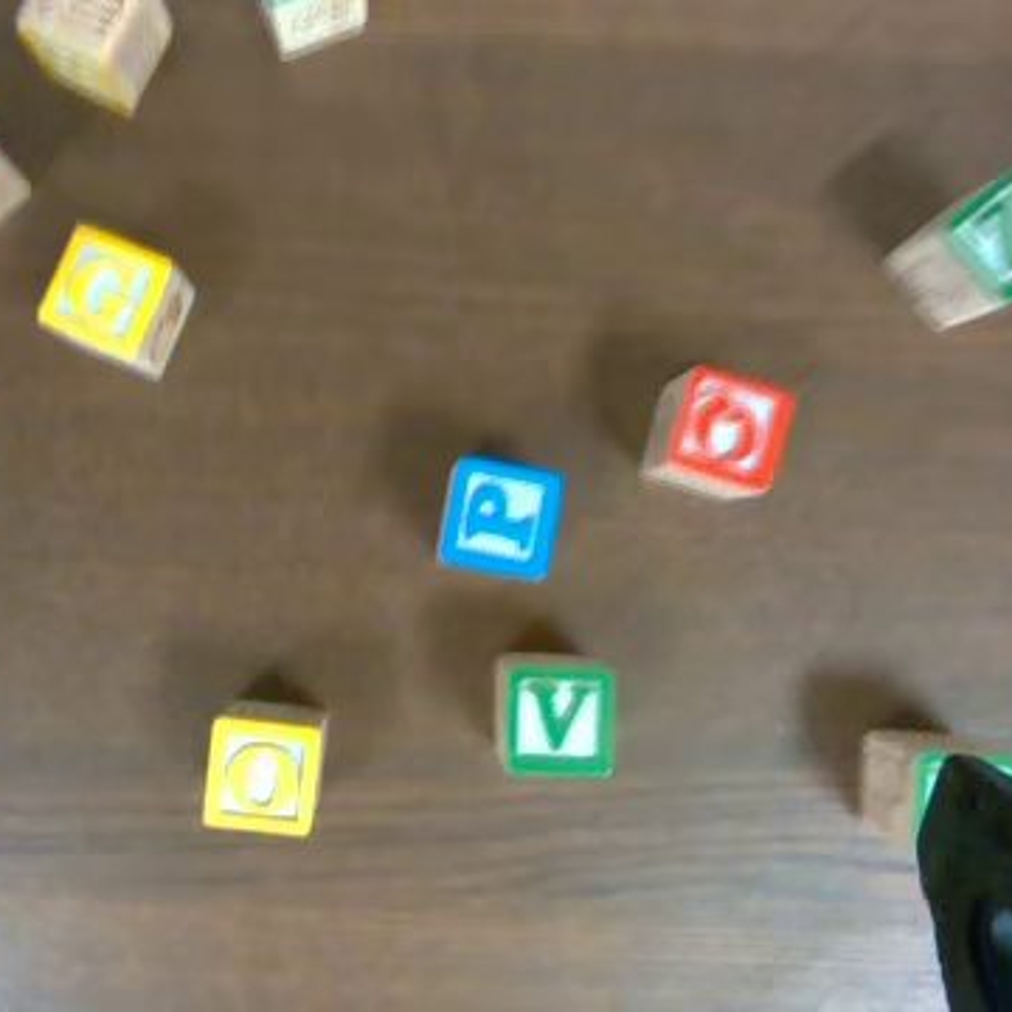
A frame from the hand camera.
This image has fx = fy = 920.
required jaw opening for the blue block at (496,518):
3.3 cm
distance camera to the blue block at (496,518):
26.0 cm
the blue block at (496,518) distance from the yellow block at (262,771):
9.7 cm
